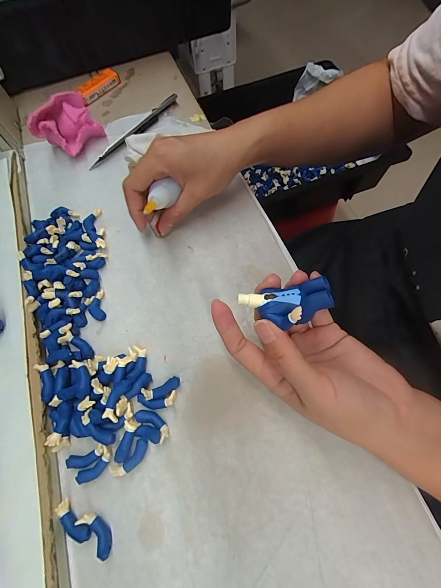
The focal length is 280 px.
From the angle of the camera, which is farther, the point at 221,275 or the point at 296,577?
the point at 221,275

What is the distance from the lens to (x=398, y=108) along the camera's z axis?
0.30m

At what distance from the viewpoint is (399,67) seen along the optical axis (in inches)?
10.50

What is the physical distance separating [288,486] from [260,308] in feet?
0.41

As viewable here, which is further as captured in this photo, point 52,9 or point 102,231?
point 52,9

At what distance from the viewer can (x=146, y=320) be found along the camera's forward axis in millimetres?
248

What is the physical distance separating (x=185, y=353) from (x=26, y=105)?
400 millimetres

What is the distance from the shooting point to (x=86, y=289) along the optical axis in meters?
0.25

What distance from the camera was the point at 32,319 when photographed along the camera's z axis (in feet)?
0.78

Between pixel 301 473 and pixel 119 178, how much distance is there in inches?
12.83

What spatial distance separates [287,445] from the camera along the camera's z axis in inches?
8.00

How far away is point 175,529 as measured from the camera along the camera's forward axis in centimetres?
18.9

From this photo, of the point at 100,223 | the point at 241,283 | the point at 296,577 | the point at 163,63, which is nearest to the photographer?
the point at 296,577

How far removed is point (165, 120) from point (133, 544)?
0.41 meters

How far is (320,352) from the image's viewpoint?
0.669 feet

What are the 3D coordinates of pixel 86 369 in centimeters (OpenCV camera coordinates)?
(-10.2, 5.7, 21.6)

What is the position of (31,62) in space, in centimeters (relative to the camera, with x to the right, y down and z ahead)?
(-23.9, -29.3, 36.0)

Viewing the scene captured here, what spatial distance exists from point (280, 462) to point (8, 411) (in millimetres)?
201

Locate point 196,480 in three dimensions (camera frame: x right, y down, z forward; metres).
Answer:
(-0.017, 0.130, 0.199)

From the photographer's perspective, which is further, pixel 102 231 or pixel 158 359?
pixel 102 231

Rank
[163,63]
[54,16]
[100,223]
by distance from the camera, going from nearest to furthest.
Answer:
[100,223]
[54,16]
[163,63]

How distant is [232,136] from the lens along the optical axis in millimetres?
245

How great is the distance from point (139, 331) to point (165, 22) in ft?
1.30
